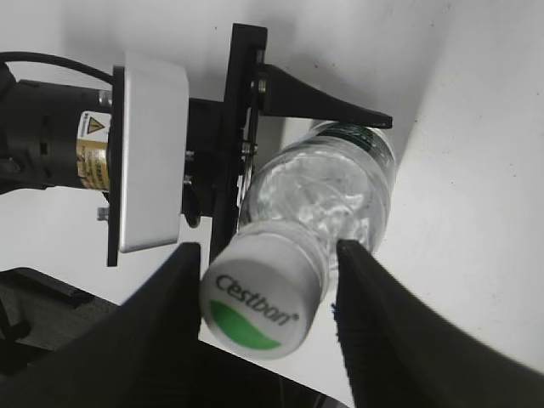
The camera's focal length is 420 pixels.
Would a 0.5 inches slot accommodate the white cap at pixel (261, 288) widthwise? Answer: nope
